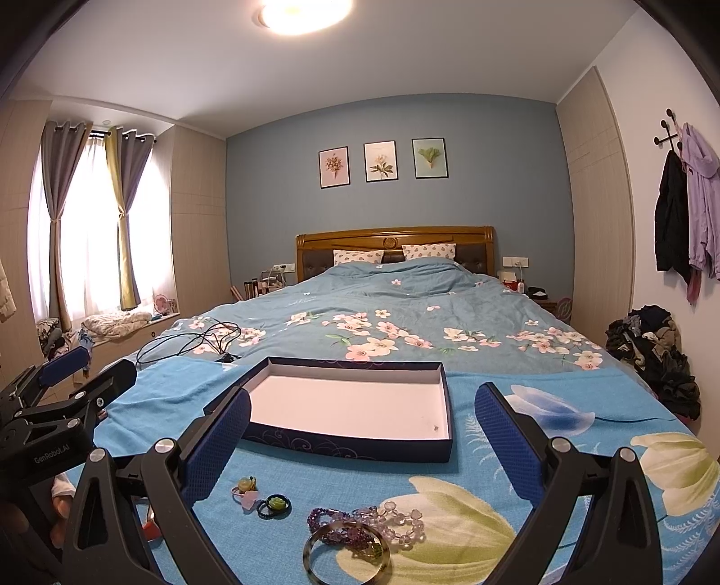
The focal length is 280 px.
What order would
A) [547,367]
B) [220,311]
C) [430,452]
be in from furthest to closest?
[220,311], [547,367], [430,452]

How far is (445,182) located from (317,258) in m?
1.351

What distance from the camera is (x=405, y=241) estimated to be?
7.493 ft

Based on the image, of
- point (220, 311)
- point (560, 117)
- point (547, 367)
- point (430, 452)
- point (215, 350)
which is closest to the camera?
point (430, 452)

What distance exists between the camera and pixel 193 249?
2350 mm

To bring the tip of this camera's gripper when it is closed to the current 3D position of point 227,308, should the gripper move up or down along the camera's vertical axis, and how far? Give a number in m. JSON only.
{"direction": "up", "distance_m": 0.055}

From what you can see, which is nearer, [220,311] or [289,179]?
[220,311]

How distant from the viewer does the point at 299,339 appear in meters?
0.752

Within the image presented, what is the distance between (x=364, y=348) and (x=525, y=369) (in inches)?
16.21

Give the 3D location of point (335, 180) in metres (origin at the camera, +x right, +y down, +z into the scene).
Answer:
(-0.242, -1.234, 2.392)

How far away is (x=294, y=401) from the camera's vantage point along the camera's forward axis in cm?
37.6

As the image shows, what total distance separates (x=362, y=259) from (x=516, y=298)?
4.393ft

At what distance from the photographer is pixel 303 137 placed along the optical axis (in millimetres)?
2356

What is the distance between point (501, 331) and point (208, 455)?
0.978 metres

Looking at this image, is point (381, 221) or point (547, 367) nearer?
point (547, 367)

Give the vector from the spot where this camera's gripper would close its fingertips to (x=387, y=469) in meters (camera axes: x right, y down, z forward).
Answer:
(0.025, 0.120, 0.113)

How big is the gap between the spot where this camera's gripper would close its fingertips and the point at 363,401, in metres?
0.259

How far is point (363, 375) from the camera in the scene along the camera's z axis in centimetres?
43.1

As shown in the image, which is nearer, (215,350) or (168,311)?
(215,350)

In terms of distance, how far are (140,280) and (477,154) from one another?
333.1 centimetres

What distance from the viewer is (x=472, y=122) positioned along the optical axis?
1.939m

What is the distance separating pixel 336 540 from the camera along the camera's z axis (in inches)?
6.11

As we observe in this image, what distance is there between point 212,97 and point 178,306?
6.437ft

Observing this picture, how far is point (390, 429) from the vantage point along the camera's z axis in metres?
0.307

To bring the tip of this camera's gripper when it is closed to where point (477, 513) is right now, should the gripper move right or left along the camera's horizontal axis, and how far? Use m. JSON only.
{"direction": "right", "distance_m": 0.095}

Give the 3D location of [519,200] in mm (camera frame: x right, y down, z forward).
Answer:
(1402, -983, 2018)

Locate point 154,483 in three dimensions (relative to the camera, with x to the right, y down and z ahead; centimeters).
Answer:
(-5.1, 4.3, 4.4)
